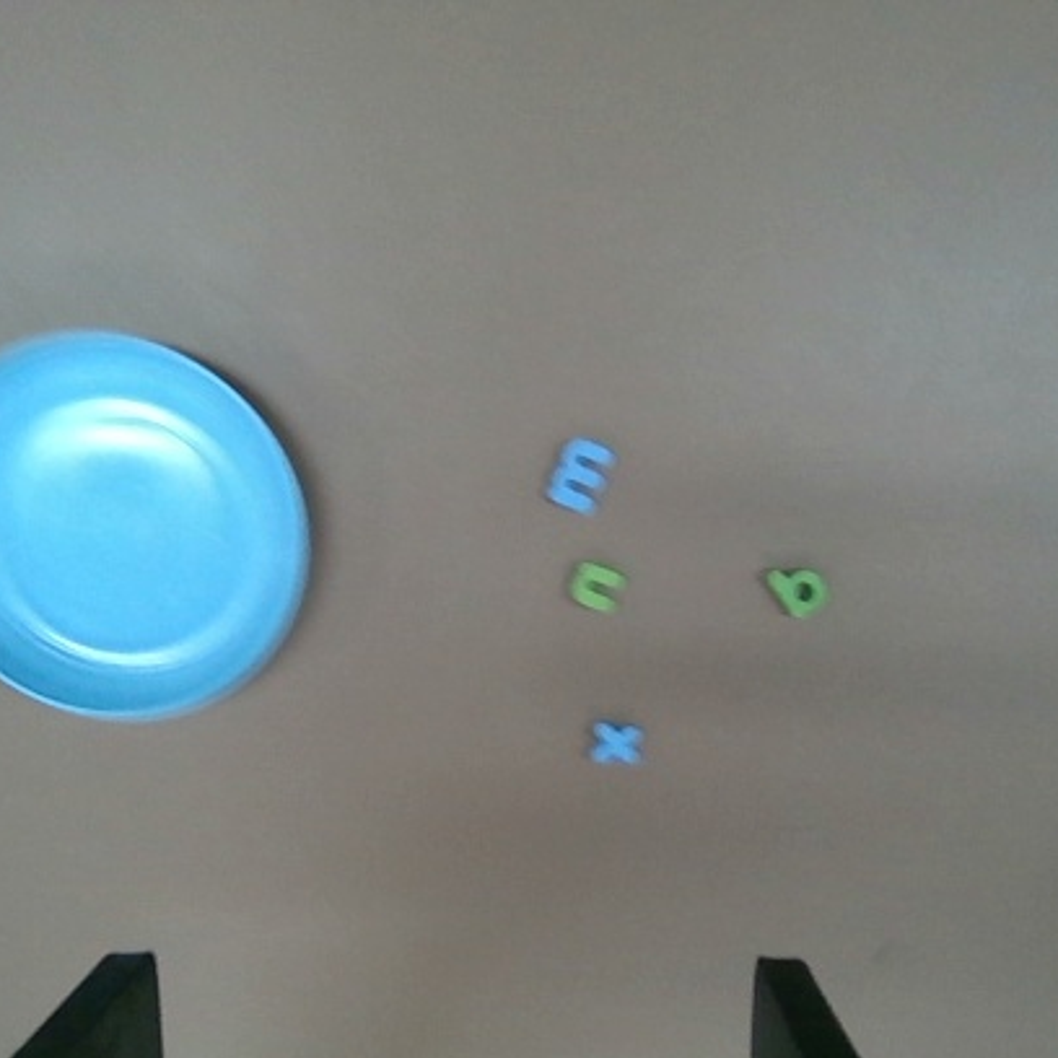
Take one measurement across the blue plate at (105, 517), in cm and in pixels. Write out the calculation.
Physical size ≈ 20.1 cm
Opposite edges: (33, 696), (180, 353)
Size in pixels = √((180 - 33)² + (696 - 353)²) = 373 px
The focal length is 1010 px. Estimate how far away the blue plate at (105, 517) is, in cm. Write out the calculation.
Distance from the camera = focal length × physical size / size in pixels = 1010 × 20.1 / 373 = 54.4 cm
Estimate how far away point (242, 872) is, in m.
0.593
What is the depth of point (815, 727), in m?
0.595
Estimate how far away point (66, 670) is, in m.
0.542
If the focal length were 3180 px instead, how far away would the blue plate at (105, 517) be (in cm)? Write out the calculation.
Distance from the camera = focal length × physical size / size in pixels = 3180 × 20.1 / 373 = 171.4 cm
